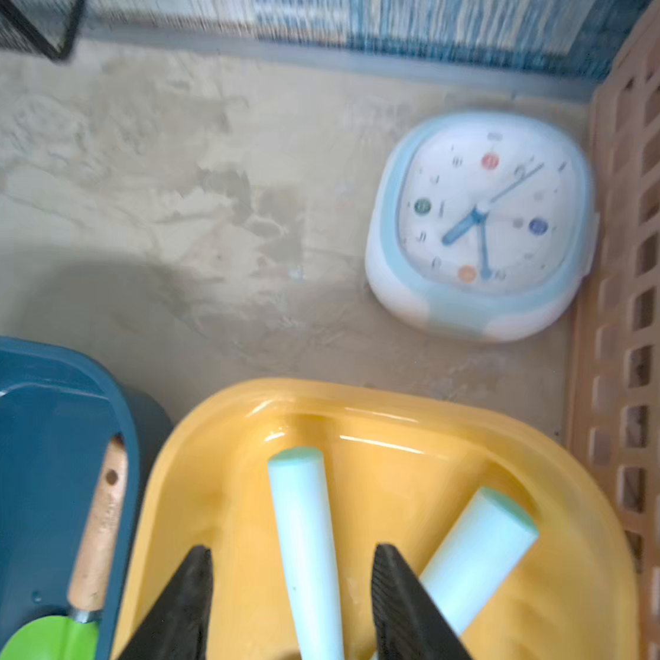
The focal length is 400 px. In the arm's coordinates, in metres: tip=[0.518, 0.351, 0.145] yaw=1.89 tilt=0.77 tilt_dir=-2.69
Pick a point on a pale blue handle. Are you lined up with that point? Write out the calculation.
Pale blue handle: at (304, 491)
Where the gripper would land if it went straight down: (316, 537)
Gap right in the picture ≈ -0.005 m
Gap up in the picture ≈ 0.017 m
Picture right, in the arm's axes = (cos(yaw), sin(yaw)) = (cos(1.89), sin(1.89)) = (-0.314, 0.949)
Picture up, in the arm's axes = (-sin(yaw), cos(yaw)) = (-0.949, -0.314)
Move = gap right × picture right + gap up × picture up = -0.005 × (-0.314, 0.949) + 0.017 × (-0.949, -0.314) = (-0.015, -0.010) m
New position = tip + move = (0.518, 0.351) + (-0.015, -0.010) = (0.503, 0.341) m
Distance to move = √((-0.015)² + (-0.010)²) = 0.018 m
Lined up (within 0.02 m)? 0.018 < 0.02, so yes
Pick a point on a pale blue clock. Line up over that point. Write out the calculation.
Pale blue clock: at (482, 223)
Where the gripper would land if it went straight down: (316, 537)
Gap right in the picture ≈ 0.079 m
Gap up in the picture ≈ 0.129 m
Picture right, in the arm's axes = (cos(yaw), sin(yaw)) = (cos(1.89), sin(1.89)) = (-0.314, 0.949)
Picture up, in the arm's axes = (-sin(yaw), cos(yaw)) = (-0.949, -0.314)
Move = gap right × picture right + gap up × picture up = 0.079 × (-0.314, 0.949) + 0.129 × (-0.949, -0.314) = (-0.147, 0.034) m
New position = tip + move = (0.518, 0.351) + (-0.147, 0.034) = (0.371, 0.385) m
Distance to move = √((-0.147)² + 0.034²) = 0.151 m
Lined up before the move (within 0.02 m)? 0.151 ≥ 0.02, so no
